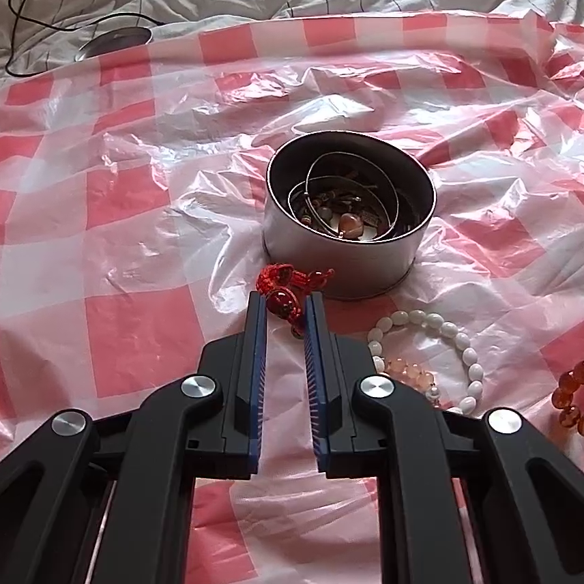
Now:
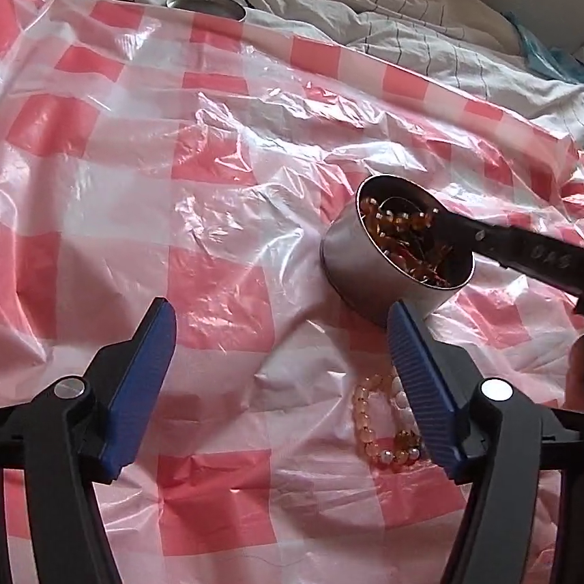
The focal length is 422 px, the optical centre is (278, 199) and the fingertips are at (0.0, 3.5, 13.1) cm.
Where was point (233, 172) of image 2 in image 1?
[146, 198]
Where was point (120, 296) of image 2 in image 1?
[48, 362]
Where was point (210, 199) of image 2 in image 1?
[122, 236]
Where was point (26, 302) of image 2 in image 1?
out of view
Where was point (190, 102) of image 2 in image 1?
[97, 147]
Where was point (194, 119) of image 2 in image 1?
[100, 162]
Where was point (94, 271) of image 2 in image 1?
[24, 346]
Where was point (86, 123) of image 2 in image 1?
[3, 209]
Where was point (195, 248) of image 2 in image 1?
[111, 291]
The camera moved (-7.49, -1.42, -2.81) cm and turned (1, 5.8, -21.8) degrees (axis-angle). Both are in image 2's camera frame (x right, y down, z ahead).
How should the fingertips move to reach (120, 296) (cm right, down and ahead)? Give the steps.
Match in image 1: (48, 362)
Lens distortion: too large to triangulate
Estimated depth ~ 18.6 cm
Right of the camera ~ -7.5 cm
Down from the camera ~ 4.6 cm
Offset = (right, down, depth) - fingertips = (-7.5, 4.6, 18.6) - (0.0, 3.5, 13.1) = (-7.5, 1.1, 5.5) cm
Between the fingers? no
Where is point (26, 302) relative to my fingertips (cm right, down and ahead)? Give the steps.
Match in image 1: out of view, so can't triangulate
Estimated depth ~ 17.6 cm
Right of the camera ~ -12.3 cm
Down from the camera ~ 5.0 cm
Offset = (right, down, depth) - fingertips = (-12.3, 5.0, 17.6) - (0.0, 3.5, 13.1) = (-12.3, 1.5, 4.5) cm
Between the fingers? no
